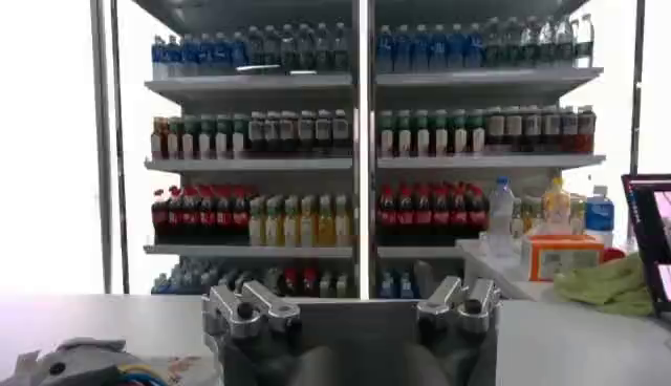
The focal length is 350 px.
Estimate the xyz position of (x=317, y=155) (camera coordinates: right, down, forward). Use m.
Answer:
(-0.094, -0.185, 1.467)

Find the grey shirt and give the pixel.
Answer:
(89, 364)

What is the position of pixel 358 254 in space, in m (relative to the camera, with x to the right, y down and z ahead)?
(0.070, 0.205, 1.312)

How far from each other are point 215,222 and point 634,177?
4.441 ft

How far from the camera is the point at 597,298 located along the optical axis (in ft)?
2.05

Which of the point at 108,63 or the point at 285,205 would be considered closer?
the point at 285,205

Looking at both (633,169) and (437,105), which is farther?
(437,105)

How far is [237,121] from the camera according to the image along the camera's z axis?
4.828ft

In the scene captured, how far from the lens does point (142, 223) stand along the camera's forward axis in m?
2.14

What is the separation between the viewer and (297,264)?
1593 mm

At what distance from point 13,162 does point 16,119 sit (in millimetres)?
273

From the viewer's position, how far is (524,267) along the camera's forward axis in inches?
32.12

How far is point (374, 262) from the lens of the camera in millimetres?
1319

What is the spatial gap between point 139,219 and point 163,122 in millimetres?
918

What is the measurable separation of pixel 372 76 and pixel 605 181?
130.4 centimetres

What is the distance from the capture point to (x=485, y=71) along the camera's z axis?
1353 millimetres

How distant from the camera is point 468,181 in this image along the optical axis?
1662mm

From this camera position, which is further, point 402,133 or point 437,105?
point 437,105
